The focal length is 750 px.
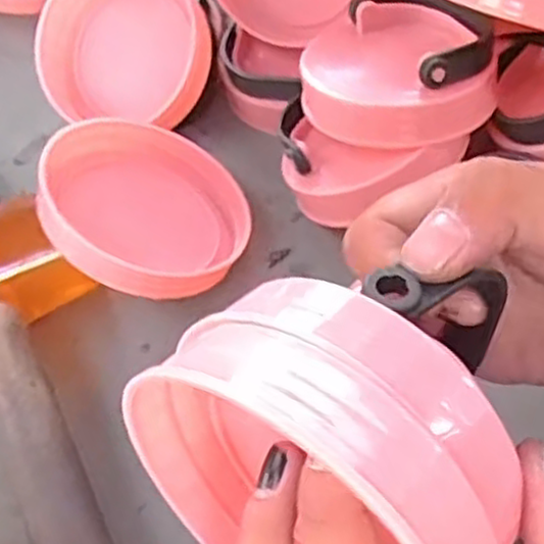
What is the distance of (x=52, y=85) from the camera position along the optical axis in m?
0.47

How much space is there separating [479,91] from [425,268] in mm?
210

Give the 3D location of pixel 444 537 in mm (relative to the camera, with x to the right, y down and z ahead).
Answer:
(32, 50, 131)

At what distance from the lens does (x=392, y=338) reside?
6.36 inches

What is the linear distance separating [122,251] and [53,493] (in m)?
0.13

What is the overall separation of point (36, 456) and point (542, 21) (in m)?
0.28

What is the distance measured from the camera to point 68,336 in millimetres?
403

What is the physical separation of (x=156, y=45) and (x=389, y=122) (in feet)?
0.52

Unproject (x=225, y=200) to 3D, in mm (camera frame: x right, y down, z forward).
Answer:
(-21, -35, 415)

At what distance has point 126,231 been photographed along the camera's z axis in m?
0.40

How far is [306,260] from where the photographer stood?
40.4cm

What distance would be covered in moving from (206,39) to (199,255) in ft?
0.41

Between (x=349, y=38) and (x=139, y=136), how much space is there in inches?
4.71

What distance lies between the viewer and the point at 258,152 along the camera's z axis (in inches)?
17.81

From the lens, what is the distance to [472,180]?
0.17 meters

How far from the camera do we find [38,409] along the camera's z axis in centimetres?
34.4

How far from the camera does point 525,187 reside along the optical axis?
167 millimetres

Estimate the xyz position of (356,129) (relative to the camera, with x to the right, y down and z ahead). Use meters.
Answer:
(0.042, -0.065, 0.362)
